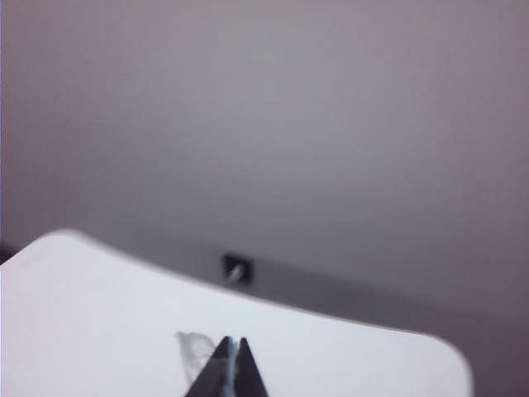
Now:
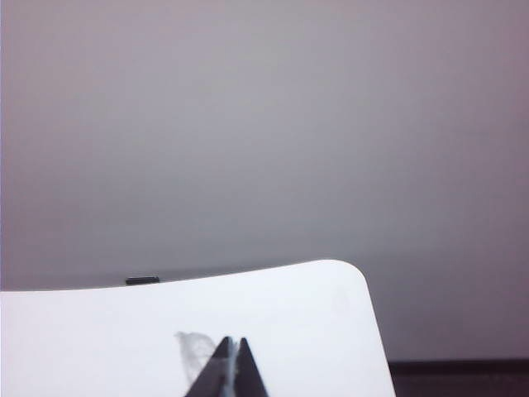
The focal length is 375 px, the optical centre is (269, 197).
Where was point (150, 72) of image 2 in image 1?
[301, 77]
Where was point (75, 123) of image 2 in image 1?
[219, 107]
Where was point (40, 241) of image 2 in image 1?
[164, 197]
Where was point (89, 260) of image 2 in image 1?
[200, 224]
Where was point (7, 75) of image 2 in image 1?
[171, 51]
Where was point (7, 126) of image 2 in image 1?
[160, 96]
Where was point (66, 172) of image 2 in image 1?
[200, 147]
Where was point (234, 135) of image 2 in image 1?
[367, 154]
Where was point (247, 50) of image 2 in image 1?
[410, 76]
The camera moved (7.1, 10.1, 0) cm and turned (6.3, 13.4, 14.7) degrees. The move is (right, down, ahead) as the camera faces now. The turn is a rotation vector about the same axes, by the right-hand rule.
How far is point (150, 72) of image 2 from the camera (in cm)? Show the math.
Same point in image 1: (301, 77)
Lens distortion: small
With the camera's turn undone = (301, 77) rotated by (-6.3, -13.4, -14.7) degrees = (188, 126)
Parallax in y = 126 - 72 = 54 px
Pixels from centre = 126 - 197 = -71 px
Depth = (focal length * move down - pixels from centre * move ahead) / parallax = (375 * 10.1 - (-71) * 0) / 54 = (3787.5 - 0) / 54 = 3787.5 / 54 = 70.1 cm
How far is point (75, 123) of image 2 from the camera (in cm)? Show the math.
Same point in image 1: (219, 107)
Lens distortion: small
With the camera's turn undone = (219, 107) rotated by (-6.3, -13.4, -14.7) degrees = (110, 173)
Parallax in y = 173 - 123 = 50 px
Pixels from centre = 173 - 197 = -24 px
Depth = (focal length * move down - pixels from centre * move ahead) / parallax = (375 * 10.1 - (-24) * 0) / 50 = (3787.5 - 0) / 50 = 3787.5 / 50 = 75.8 cm
